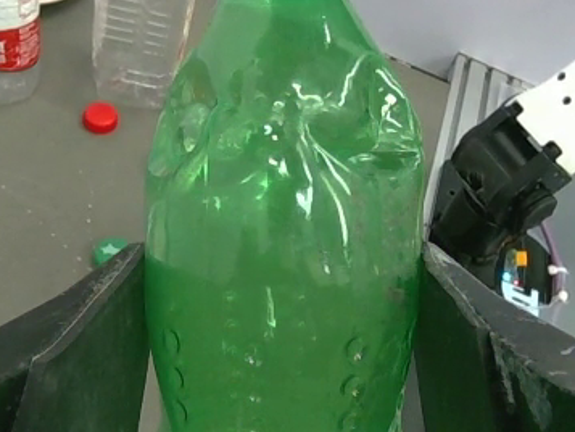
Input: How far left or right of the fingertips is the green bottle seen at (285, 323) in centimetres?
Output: 0.1 centimeters right
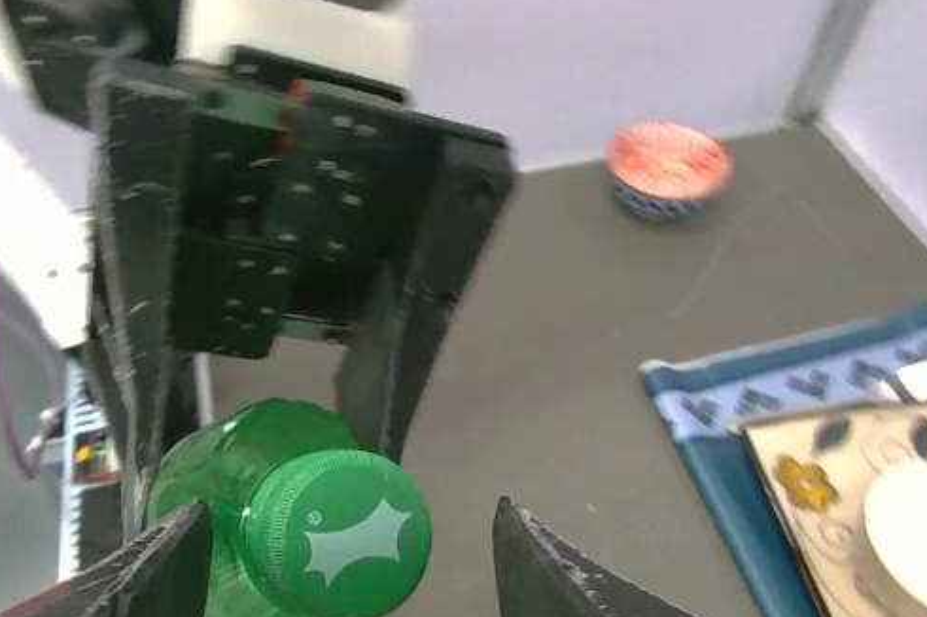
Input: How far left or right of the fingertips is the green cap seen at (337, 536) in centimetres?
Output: 0.2 centimeters left
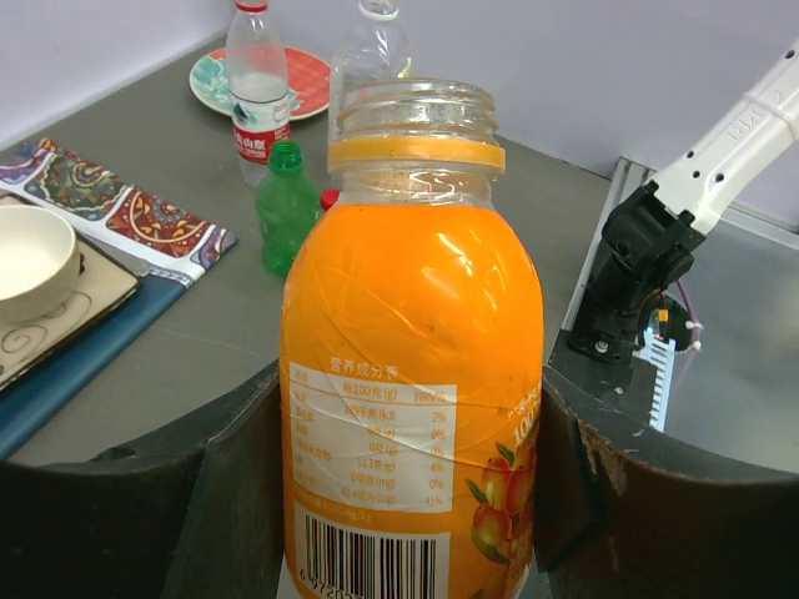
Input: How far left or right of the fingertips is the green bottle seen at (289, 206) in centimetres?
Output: 11.3 centimeters left
